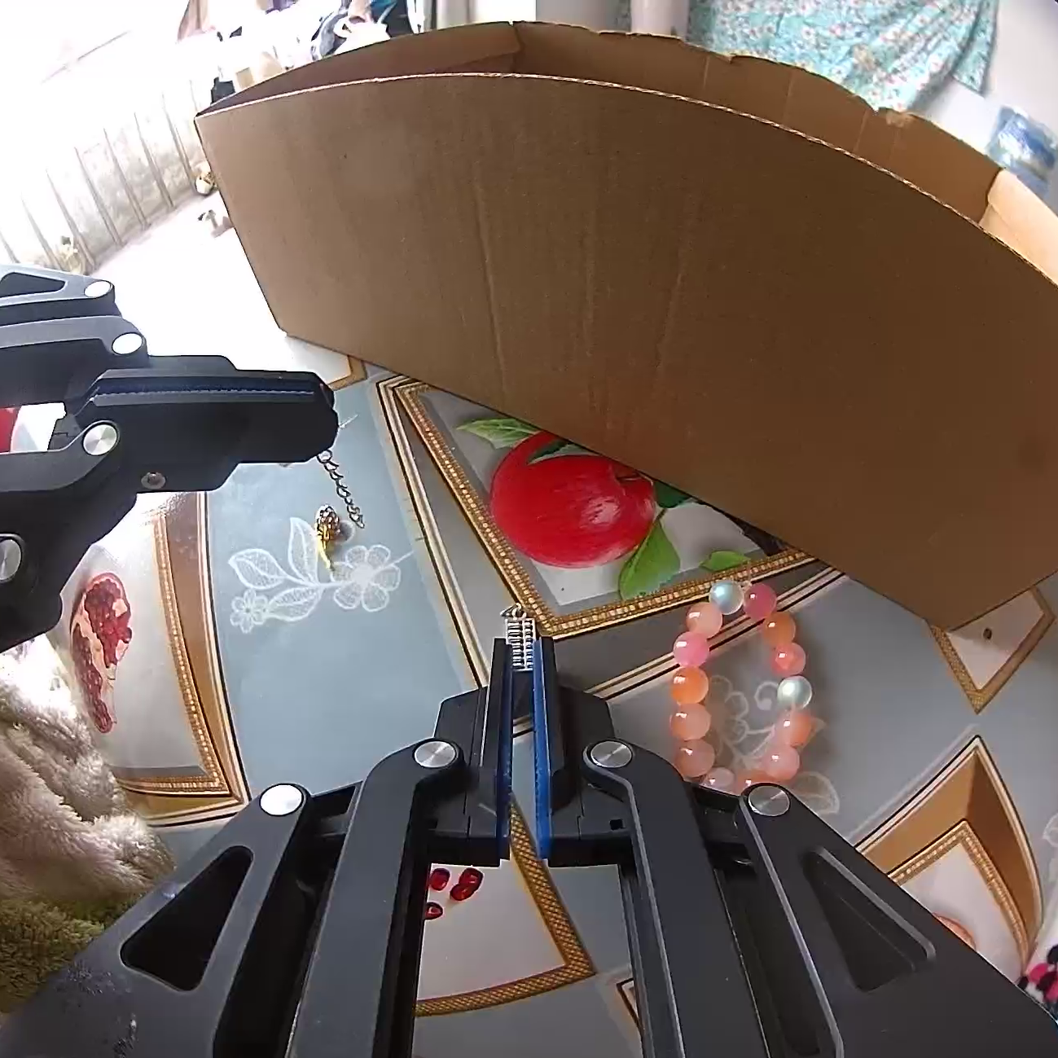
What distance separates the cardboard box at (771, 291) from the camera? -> 8.5 centimetres from the camera.
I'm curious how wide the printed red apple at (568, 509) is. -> 5.6 centimetres wide.
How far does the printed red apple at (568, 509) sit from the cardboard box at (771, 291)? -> Best guess: 9.8 centimetres.
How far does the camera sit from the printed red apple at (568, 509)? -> Approximately 16.6 centimetres.
